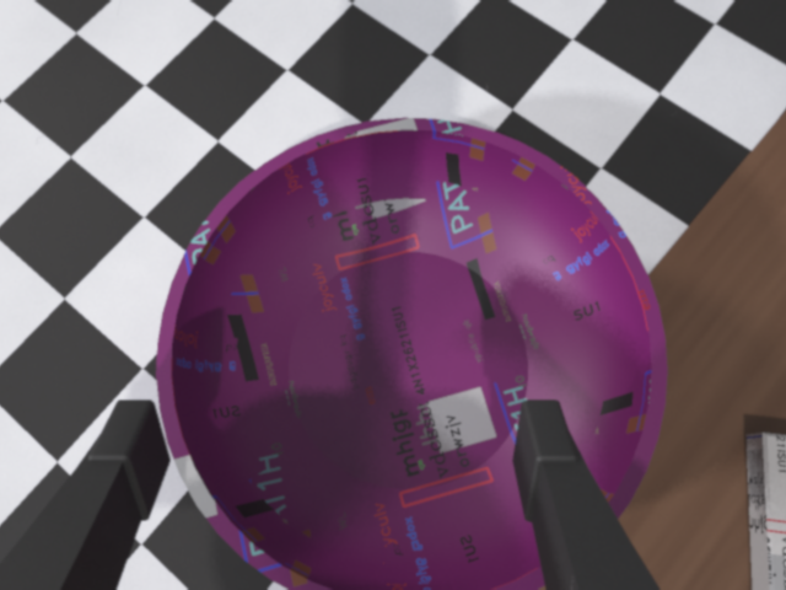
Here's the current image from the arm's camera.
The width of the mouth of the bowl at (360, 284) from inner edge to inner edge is 117mm.
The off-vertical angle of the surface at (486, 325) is 90°.
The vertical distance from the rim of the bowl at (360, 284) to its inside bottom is 32mm.
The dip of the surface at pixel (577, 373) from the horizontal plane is 38°.
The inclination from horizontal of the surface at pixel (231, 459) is 57°.
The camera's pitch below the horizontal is 74°.
